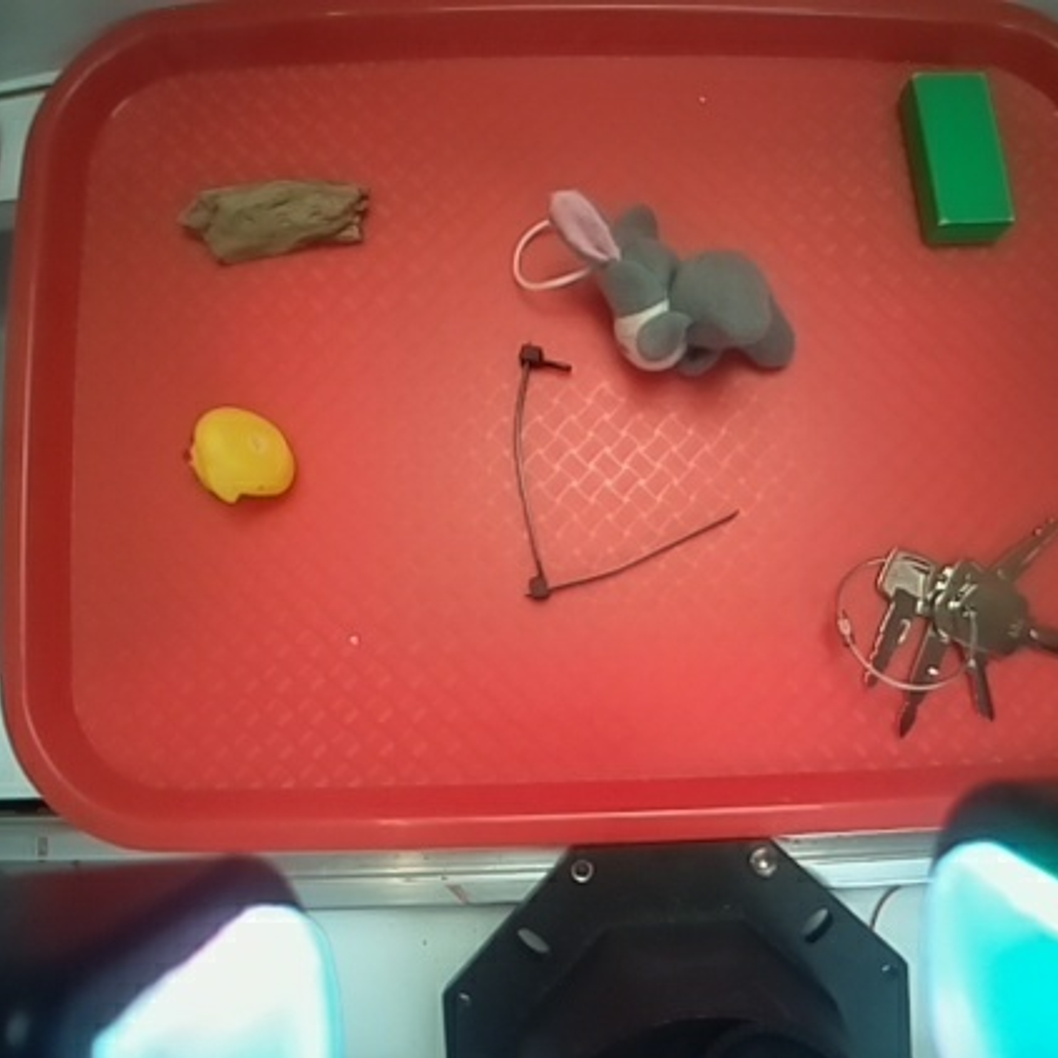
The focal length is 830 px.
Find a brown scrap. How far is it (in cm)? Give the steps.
Location: (277, 219)
Edge pixels: (185, 232), (366, 202)
Apparent size = √((366 - 185)² + (232 - 202)²) = 183 px
Physical size ≈ 6.8 cm
Depth = focal length × physical size / apparent size = 830 × 6.8 / 183 = 30.8 cm
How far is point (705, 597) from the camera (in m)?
0.30
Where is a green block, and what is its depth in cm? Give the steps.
Location: (953, 156)
Edge pixels: (912, 164), (1003, 149)
Apparent size = √((1003 - 912)² + (164 - 149)²) = 92 px
Physical size ≈ 3.5 cm
Depth = focal length × physical size / apparent size = 830 × 3.5 / 92 = 31.6 cm
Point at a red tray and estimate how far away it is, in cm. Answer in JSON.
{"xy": [66, 452], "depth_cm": 28.3}
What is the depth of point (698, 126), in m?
0.30
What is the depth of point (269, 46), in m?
0.29
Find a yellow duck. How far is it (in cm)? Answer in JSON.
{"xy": [239, 457], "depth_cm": 27.2}
